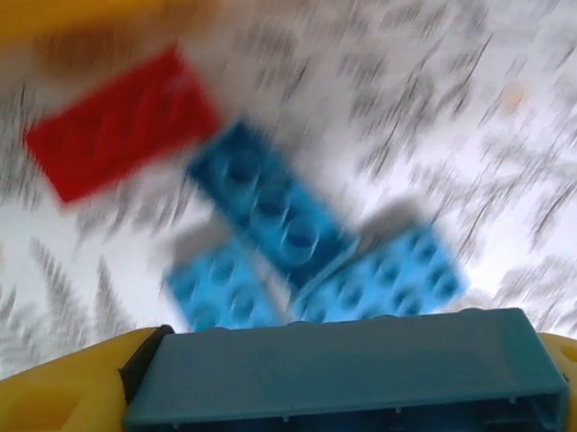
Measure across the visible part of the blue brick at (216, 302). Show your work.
Physical size: about 3.0 cm
Edge pixels: (187, 319), (257, 279)
Size in the image = sqrt((257 - 187)^2 + (319 - 279)^2) = 81 px
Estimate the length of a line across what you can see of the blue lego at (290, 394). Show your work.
Physical size: about 6.3 cm
Edge pixels: (135, 394), (567, 394)
Size in the image = 567 - 135 = 432 px
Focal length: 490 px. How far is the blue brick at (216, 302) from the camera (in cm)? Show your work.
Distance from the camera = focal length * physical size / size in the image = 490 * 3.0 / 81 = 18.1 cm
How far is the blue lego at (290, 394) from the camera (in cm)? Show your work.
Distance from the camera = focal length * physical size / size in the image = 490 * 6.3 / 432 = 7.1 cm
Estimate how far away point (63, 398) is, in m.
0.07
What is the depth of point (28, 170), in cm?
19.6
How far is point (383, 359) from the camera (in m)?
0.07
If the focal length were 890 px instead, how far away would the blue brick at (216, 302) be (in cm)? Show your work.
Distance from the camera = focal length * physical size / size in the image = 890 * 3.0 / 81 = 33.0 cm
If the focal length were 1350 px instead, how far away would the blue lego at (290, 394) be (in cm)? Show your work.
Distance from the camera = focal length * physical size / size in the image = 1350 * 6.3 / 432 = 19.7 cm
